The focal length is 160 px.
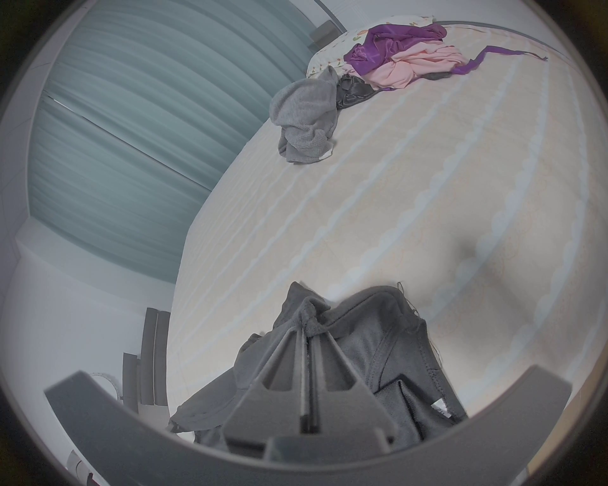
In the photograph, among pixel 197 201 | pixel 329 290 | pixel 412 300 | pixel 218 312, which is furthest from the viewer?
pixel 197 201

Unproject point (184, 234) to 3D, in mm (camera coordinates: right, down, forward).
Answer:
(-1359, -98, 1616)

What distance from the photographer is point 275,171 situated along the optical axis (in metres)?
0.406

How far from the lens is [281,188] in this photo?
0.346 metres

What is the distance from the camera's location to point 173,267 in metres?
1.864

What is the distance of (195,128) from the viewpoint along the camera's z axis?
3.298 feet

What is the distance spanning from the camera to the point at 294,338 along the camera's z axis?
0.073 m

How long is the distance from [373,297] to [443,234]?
0.087 meters

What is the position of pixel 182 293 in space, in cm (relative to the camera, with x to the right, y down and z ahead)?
(-58.2, 24.1, 65.9)

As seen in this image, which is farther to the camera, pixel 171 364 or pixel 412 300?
pixel 171 364

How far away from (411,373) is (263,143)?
0.825 m

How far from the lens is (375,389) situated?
9.9cm

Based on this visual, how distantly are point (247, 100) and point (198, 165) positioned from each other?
68.4 cm

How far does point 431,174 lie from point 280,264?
235 mm

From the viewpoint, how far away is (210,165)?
4.117 ft

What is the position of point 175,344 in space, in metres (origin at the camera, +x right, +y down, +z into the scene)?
(-0.549, 0.432, 0.522)

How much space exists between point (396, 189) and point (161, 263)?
256.5 cm

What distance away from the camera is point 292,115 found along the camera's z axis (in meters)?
0.272

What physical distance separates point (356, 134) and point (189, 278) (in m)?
0.803

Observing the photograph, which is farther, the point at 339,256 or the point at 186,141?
the point at 186,141

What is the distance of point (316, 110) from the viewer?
0.280 m

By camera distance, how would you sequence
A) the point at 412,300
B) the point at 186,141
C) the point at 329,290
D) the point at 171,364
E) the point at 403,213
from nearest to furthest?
the point at 412,300 → the point at 403,213 → the point at 329,290 → the point at 171,364 → the point at 186,141

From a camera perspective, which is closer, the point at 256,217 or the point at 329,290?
the point at 329,290
